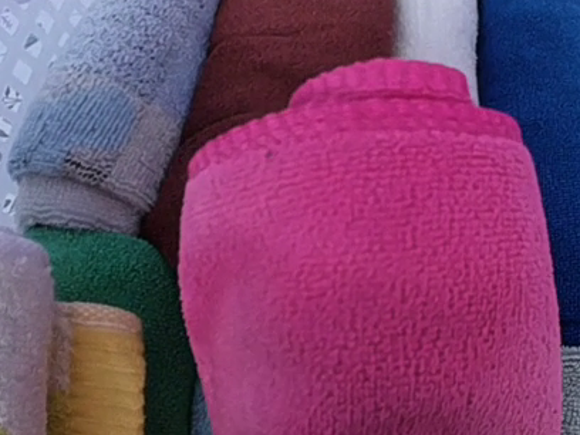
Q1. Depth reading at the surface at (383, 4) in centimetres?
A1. I'd estimate 16.4 centimeters.

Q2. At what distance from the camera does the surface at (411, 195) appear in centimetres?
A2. The surface at (411, 195) sits about 7.4 centimeters away.

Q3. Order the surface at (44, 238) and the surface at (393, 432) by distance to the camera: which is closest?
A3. The surface at (393, 432) is in front.

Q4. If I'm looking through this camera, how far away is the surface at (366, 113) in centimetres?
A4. 7.7 centimeters from the camera.

